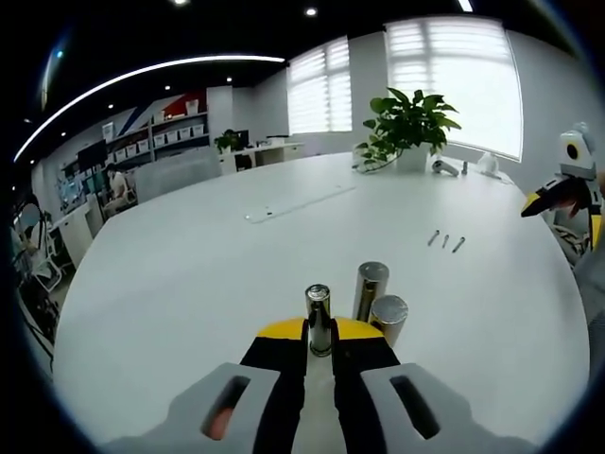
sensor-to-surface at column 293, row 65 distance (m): 3.08
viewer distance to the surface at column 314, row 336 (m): 0.12
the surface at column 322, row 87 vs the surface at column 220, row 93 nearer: surface at column 322, row 87
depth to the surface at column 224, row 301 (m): 0.18
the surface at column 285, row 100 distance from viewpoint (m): 3.62
